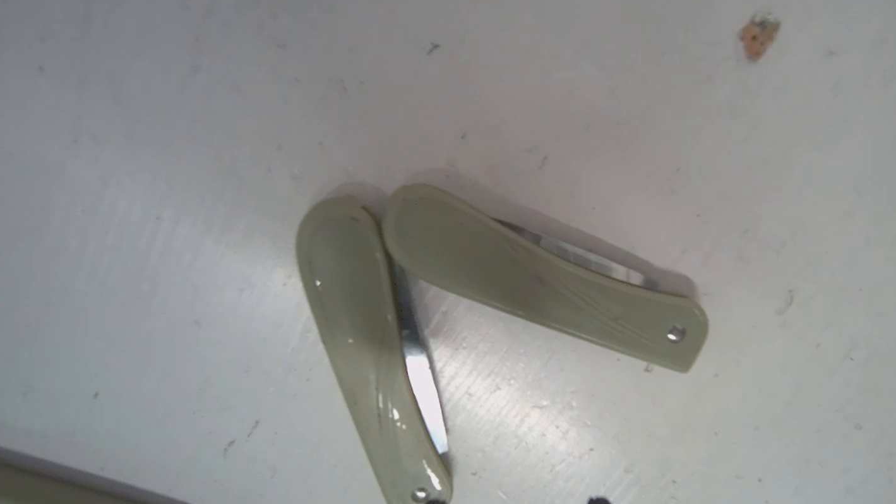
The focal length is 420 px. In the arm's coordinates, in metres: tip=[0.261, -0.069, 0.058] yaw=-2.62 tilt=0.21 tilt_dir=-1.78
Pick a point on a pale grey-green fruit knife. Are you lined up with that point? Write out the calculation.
Pale grey-green fruit knife: at (482, 258)
Going straight down, the gripper lands at: (463, 388)
Gap right in the image ≈ 0.006 m
Gap up in the image ≈ 0.042 m
Image right, in the arm's axes = (cos(yaw), sin(yaw)) = (cos(-2.62), sin(-2.62)) = (-0.867, -0.498)
Image up, in the arm's axes = (-sin(yaw), cos(yaw)) = (0.498, -0.867)
Move = gap right · image right + gap up · image up = 0.006 · (-0.867, -0.498) + 0.042 · (0.498, -0.867) = (0.016, -0.039) m
New position = tip + move = (0.261, -0.069) + (0.016, -0.039) = (0.277, -0.108) m
Distance to move = √(0.016² + (-0.039)²) = 0.042 m
Lined up (within 0.02 m)? 0.042 ≥ 0.02, so no
